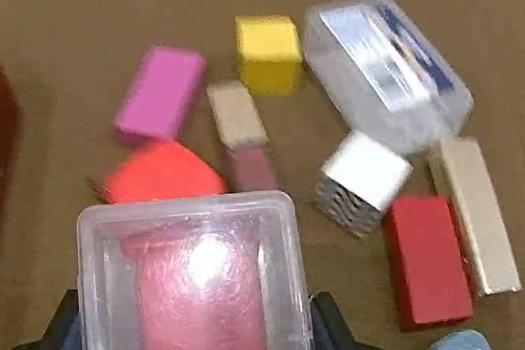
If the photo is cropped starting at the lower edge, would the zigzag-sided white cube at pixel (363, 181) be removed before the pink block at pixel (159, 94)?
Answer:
Yes
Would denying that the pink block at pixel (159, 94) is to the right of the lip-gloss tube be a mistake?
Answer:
No
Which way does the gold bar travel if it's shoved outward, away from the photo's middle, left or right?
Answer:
Right
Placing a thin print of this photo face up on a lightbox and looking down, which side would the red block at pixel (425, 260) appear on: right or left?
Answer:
Right
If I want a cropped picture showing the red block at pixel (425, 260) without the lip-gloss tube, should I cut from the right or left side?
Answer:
Left
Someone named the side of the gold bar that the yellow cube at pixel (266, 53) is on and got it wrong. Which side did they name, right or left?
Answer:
Right
